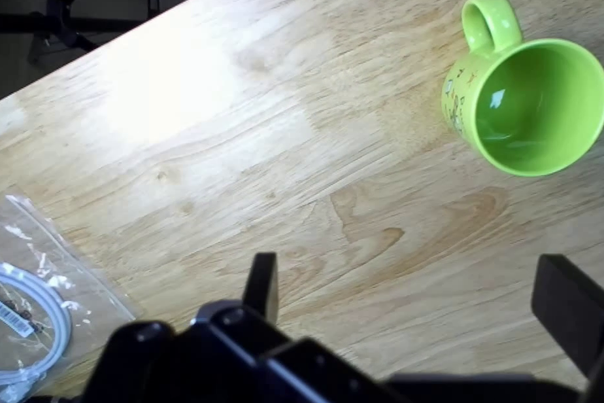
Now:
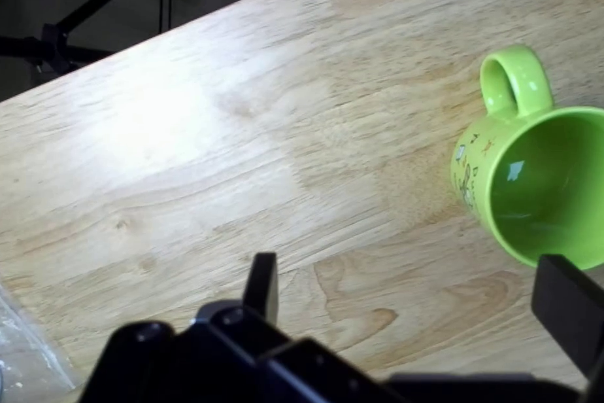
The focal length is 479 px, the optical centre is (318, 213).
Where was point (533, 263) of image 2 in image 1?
[512, 171]
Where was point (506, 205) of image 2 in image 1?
[490, 127]
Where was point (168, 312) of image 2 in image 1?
[208, 248]
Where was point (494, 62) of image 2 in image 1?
[472, 6]
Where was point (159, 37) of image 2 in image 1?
[180, 6]
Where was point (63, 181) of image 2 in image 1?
[107, 142]
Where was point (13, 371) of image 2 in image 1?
[80, 310]
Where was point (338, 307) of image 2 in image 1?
[353, 230]
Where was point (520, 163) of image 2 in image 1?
[501, 91]
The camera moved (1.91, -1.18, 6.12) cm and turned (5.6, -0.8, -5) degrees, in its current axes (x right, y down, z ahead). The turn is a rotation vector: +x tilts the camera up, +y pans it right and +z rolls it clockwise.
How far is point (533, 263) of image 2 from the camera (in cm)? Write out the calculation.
In image 1: (512, 171)
Lens distortion: small
With the camera's turn undone = (512, 171) rotated by (-5.6, 0.8, 5) degrees = (520, 235)
Parallax in y = 235 − 263 = -28 px
Pixels from centre = 235 − 213 = 22 px
Depth = (focal length × move down − pixels from centre × move ahead) / parallax = (479 × (-1.18) − 22 × 6.12) / (-28) = (-565.22 − 134.64) / (-28) = -699.86 / (-28) = 25.0 cm
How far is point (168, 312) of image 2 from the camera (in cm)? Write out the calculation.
In image 1: (208, 248)
Lens distortion: small
With the camera's turn undone = (208, 248) rotated by (-5.6, 0.8, 5) degrees = (209, 286)
Parallax in x = 209 − 168 = 41 px
Pixels from centre = 209 − 318 = -109 px
Depth = (focal length × move right − pixels from centre × move ahead) / parallax = (479 × 1.91 − (-109) × 6.12) / 41 = (914.89 − (-667.08)) / 41 = 1581.97 / 41 = 38.6 cm
